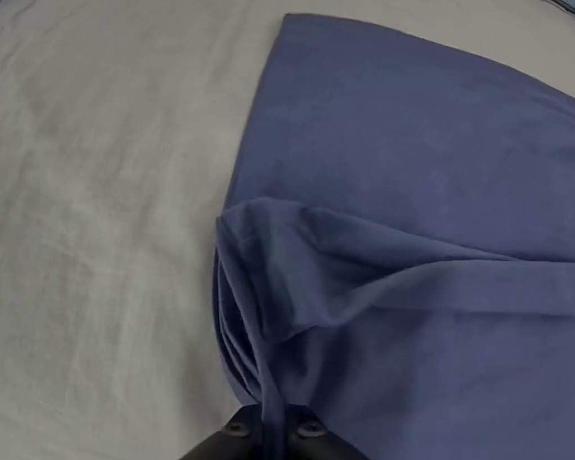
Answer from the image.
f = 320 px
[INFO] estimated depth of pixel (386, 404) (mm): 111
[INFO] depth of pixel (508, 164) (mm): 169
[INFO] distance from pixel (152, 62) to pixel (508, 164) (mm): 259
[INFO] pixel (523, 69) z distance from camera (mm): 241
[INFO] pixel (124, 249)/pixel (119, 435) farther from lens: pixel (124, 249)
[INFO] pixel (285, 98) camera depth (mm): 185
